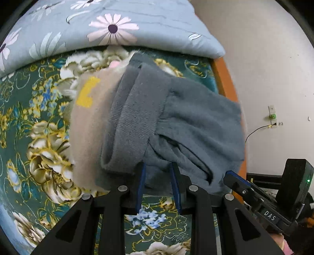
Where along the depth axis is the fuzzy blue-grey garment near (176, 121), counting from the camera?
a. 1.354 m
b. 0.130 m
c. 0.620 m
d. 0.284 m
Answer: b.
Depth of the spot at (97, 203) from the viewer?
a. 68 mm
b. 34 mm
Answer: a.
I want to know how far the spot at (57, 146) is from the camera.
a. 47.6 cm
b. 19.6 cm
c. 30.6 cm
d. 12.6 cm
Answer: b.
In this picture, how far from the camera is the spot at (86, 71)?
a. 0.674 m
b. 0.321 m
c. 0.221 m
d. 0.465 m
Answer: c.
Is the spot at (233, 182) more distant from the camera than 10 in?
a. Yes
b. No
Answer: b.
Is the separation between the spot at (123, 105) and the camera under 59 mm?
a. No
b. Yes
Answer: a.
